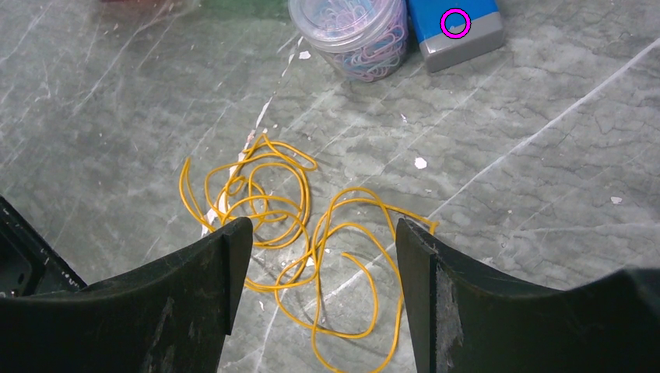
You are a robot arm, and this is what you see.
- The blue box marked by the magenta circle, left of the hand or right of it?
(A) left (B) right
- B
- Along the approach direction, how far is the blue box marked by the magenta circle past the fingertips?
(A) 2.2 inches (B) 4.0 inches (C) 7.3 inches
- B
